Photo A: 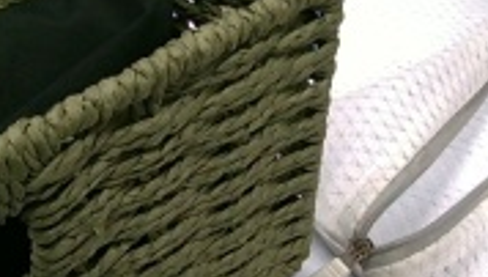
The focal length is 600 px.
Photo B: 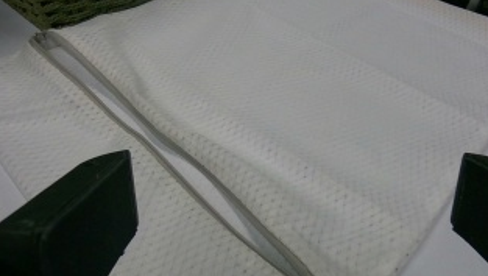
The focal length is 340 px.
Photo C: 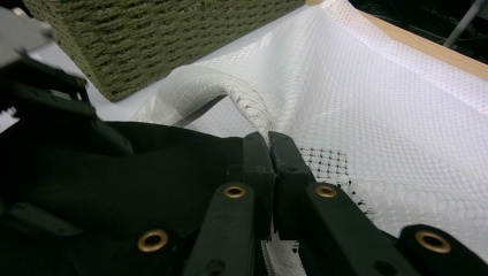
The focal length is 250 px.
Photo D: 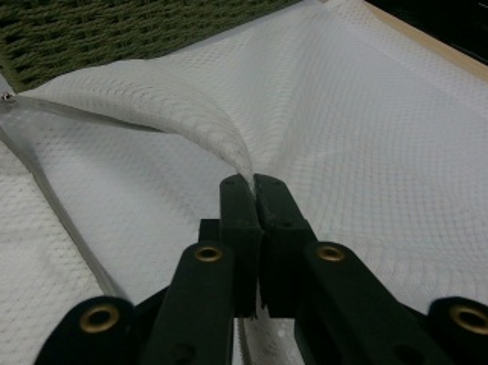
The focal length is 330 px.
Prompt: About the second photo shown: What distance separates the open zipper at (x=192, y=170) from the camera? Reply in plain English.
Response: Roughly 25.3 cm.

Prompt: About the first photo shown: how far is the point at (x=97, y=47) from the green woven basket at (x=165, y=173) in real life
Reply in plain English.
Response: I'd say 4.3 cm.

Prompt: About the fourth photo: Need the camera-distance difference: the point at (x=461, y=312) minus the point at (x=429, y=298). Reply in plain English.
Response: Approximately -14.8 cm.

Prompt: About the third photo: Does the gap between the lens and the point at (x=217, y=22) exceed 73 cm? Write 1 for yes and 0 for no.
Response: 0

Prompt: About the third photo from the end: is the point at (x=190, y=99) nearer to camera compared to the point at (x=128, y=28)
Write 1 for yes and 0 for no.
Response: 1

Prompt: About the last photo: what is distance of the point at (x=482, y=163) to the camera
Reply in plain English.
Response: Looks like 28.4 cm.

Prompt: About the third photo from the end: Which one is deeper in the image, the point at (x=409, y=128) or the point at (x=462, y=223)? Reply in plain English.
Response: My answer is the point at (x=409, y=128).

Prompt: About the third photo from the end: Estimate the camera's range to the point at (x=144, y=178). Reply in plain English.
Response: The point at (x=144, y=178) sits about 24.1 cm away.

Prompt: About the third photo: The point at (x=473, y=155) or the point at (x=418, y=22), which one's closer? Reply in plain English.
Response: The point at (x=473, y=155) sits closer.

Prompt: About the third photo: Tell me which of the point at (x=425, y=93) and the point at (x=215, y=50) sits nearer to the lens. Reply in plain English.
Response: The point at (x=425, y=93) is closest.

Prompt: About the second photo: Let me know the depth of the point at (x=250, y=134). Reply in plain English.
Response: It's roughly 27.3 cm from the lens.

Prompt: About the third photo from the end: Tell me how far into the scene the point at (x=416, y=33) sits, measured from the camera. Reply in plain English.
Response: It's 38.2 cm away.

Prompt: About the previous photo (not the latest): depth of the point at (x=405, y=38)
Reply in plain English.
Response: Approximately 40.5 cm.

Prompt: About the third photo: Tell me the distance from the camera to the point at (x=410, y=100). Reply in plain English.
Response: It's about 29.5 cm away.

